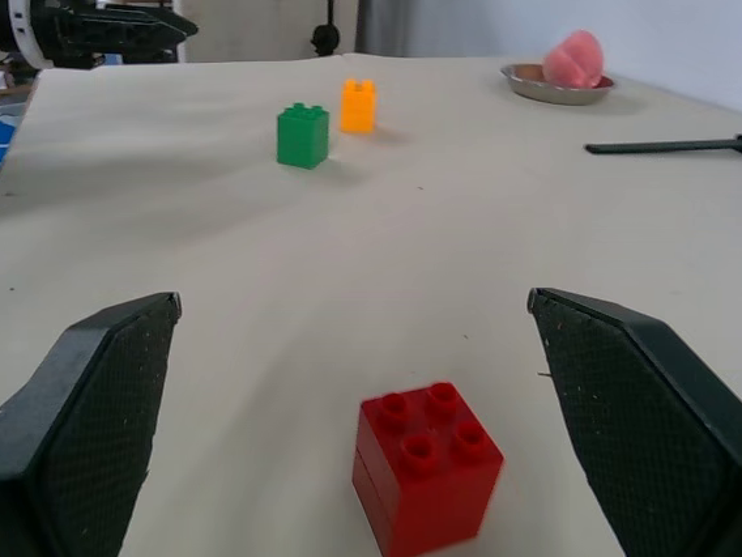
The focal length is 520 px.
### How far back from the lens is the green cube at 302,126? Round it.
approximately 39 cm

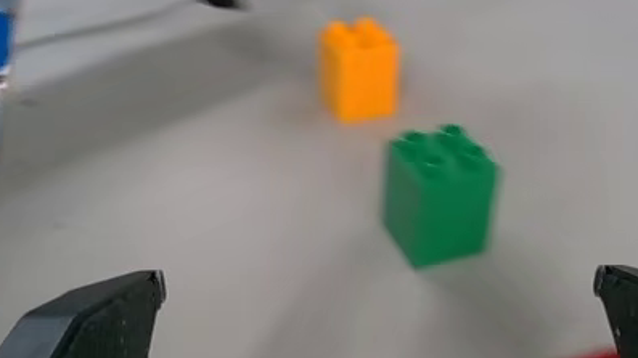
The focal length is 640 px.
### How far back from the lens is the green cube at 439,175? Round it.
approximately 22 cm

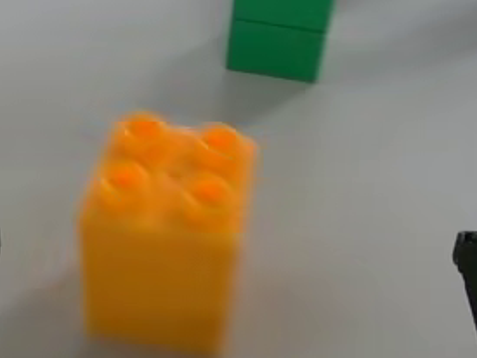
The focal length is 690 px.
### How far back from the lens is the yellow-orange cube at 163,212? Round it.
approximately 13 cm

